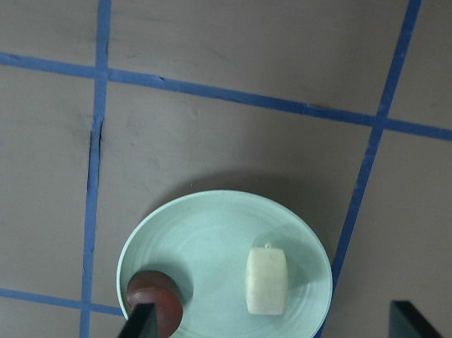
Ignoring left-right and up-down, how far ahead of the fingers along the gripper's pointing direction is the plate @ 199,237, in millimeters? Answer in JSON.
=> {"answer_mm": 200}
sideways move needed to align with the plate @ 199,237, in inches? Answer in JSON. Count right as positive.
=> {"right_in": -2.0}
